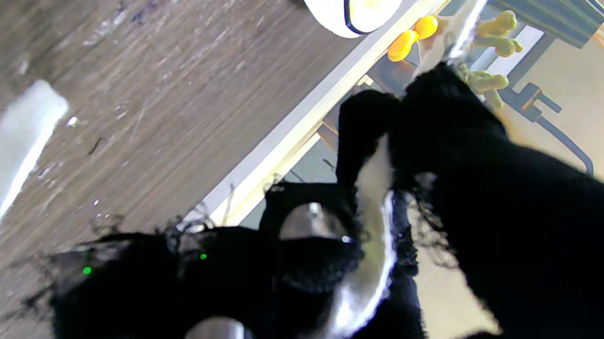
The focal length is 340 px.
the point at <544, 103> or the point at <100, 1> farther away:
The point at <544, 103>
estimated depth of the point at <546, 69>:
49 cm
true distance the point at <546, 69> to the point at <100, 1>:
55 cm
